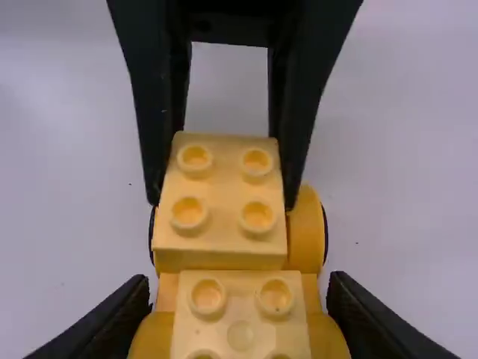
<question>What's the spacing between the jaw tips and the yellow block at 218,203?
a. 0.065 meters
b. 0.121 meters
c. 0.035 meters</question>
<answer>c</answer>
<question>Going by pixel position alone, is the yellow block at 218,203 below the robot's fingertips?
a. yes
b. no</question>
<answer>b</answer>
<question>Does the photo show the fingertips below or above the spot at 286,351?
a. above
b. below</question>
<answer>a</answer>
